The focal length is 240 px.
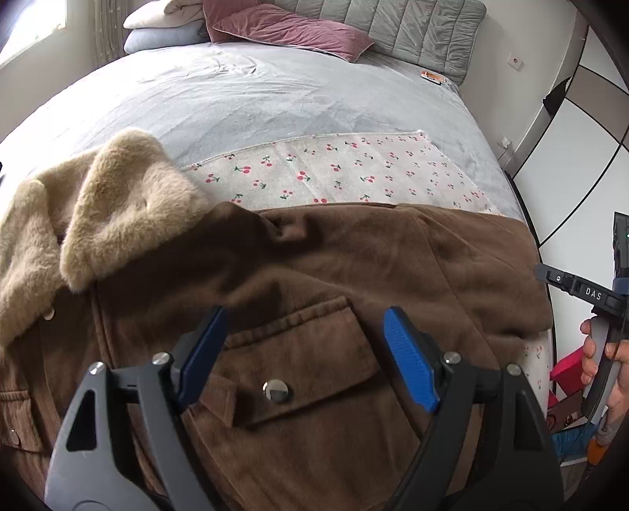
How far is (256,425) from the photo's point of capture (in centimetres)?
10.7

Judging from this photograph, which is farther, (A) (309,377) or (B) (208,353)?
(A) (309,377)

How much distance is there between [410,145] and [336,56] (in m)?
0.675

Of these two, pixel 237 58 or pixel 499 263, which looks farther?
pixel 237 58

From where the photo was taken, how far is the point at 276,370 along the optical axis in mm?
124

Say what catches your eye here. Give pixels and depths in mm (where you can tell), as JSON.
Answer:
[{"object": "chest pocket", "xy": [298, 373], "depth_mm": 124}, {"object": "brown jacket", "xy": [314, 283], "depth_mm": 145}, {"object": "grey bed", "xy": [274, 98], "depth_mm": 372}, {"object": "pillows", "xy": [283, 28]}, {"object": "cherry-print cloth", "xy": [346, 173], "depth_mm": 269}]

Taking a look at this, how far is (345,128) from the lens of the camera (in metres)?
0.337

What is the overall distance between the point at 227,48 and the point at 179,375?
105.3 centimetres

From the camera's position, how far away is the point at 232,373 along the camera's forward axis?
12.0 centimetres

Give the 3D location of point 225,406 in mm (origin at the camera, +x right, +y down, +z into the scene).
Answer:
(-44, 89, 108)

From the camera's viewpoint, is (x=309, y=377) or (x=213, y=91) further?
(x=213, y=91)

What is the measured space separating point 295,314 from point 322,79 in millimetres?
570

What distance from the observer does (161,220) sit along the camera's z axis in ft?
0.422

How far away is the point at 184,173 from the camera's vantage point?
0.763 feet

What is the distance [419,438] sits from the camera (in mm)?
111

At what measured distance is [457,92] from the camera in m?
0.818

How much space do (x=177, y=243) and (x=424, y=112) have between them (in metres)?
0.618

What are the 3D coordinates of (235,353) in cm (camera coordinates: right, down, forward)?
(-4.0, 6.1, 12.6)
